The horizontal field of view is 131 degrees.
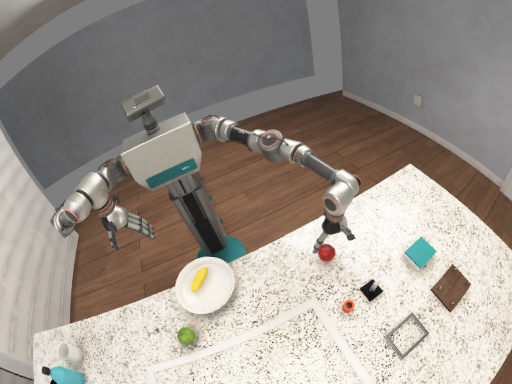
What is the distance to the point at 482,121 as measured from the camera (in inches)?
71.24

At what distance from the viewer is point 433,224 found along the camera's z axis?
0.862m

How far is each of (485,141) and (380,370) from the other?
3322mm

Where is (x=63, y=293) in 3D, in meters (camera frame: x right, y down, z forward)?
(-2.183, 1.151, 1.695)

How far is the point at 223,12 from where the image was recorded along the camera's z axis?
3929 millimetres

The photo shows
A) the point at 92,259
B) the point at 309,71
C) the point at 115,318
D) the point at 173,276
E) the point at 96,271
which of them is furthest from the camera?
the point at 309,71

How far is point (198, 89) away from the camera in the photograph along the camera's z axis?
4864mm

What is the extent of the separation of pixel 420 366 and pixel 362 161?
2.597 m

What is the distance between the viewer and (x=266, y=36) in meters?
4.668

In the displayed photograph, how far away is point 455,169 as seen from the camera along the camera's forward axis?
88.73 inches

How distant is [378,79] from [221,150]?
3.115 metres

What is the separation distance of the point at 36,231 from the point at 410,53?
5602mm

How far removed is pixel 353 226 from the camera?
3.190 ft

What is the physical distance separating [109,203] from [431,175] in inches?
126.26

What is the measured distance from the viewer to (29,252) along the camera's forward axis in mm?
1419

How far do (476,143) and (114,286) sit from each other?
496.6 centimetres

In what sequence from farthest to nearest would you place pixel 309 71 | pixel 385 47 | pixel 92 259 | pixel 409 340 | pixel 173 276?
pixel 309 71 → pixel 385 47 → pixel 92 259 → pixel 173 276 → pixel 409 340

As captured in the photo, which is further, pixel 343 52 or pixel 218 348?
pixel 343 52

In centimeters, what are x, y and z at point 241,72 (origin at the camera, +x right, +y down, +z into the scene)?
(-36.0, -296.8, 503.3)

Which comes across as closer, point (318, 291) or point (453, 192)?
point (318, 291)

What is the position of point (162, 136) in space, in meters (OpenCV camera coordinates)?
(-0.409, -0.243, 0.904)

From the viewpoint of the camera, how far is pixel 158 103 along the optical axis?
2.722 feet

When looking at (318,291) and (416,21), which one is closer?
(318,291)
